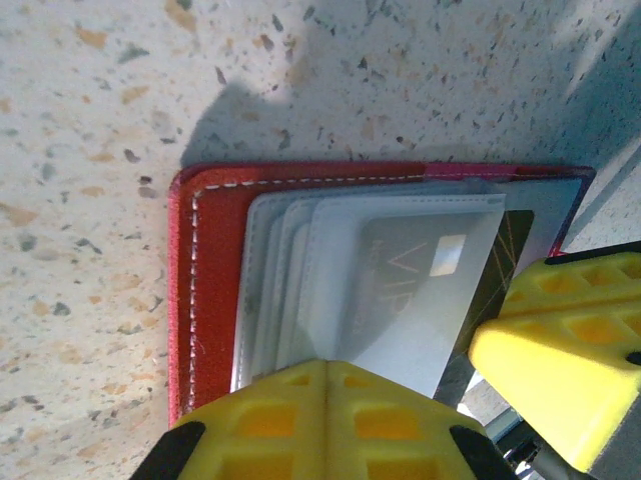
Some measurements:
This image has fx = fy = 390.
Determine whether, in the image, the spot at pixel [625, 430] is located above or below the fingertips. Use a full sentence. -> The spot at pixel [625, 430] appears below the fingertips in the image.
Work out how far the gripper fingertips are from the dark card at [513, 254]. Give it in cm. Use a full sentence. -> Right now, the dark card at [513, 254] is 7.3 centimetres from the gripper tips.
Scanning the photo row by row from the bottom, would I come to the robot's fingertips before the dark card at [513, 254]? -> Yes.
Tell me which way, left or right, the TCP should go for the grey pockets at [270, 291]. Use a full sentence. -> From the hand's current position, the grey pockets at [270, 291] is to the left.
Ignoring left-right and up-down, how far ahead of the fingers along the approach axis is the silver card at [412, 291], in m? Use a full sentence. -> Projected onto the approach axis, the distance from the fingertips to the silver card at [412, 291] comes to 0.015 metres.
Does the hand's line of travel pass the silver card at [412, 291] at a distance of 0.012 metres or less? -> No
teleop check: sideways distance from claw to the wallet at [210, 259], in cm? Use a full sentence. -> The arm's lateral step to align the jaws with the wallet at [210, 259] is 2.0 centimetres left.
